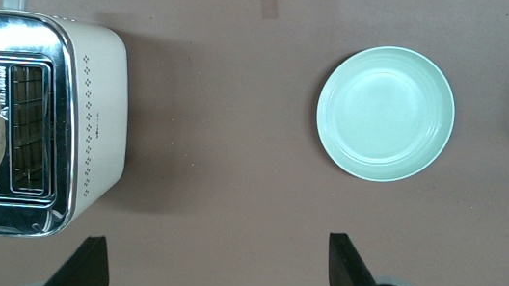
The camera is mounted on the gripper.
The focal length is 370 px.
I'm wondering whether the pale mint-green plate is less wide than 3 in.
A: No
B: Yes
A
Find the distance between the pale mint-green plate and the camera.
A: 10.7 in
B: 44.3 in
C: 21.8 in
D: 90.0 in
C
